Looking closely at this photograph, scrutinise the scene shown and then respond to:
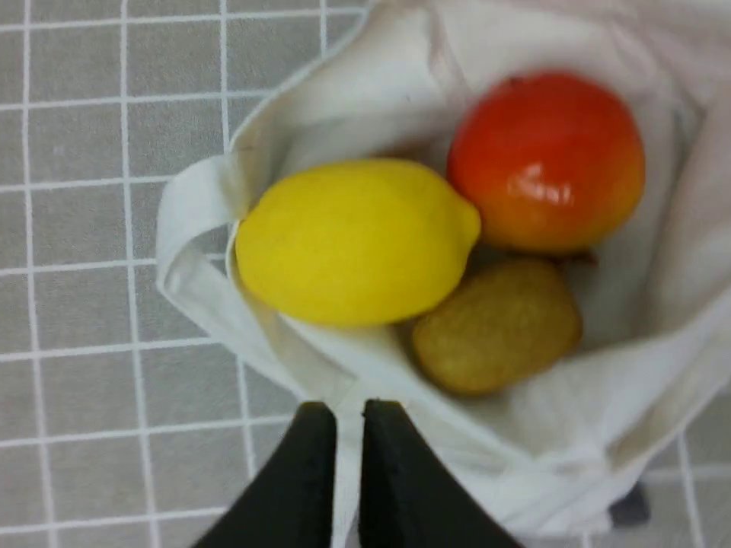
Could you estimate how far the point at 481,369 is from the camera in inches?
9.60

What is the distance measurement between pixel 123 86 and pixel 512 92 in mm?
183

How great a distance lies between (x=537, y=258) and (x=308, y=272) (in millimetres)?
86

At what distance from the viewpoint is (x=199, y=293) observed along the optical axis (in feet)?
0.885

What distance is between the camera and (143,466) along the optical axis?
1.017 feet

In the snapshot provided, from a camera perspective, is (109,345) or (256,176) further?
(109,345)

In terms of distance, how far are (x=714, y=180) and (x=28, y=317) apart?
289mm

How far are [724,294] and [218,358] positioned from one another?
0.203 m

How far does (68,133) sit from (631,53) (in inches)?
9.60

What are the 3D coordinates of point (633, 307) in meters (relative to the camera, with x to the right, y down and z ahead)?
(0.098, 0.012, 0.257)

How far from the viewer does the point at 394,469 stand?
0.091m

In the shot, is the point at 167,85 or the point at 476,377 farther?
the point at 167,85

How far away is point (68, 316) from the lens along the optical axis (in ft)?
1.032

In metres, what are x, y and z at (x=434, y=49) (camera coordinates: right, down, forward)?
(0.026, -0.085, 0.263)

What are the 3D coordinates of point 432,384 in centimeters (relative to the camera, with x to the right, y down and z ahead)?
(2.4, 4.0, 25.1)

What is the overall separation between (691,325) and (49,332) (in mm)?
266

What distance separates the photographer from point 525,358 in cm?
24.4

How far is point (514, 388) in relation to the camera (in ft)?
0.815

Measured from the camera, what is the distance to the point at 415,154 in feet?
0.935

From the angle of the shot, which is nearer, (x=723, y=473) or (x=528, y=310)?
(x=528, y=310)

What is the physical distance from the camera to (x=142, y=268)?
31.4cm
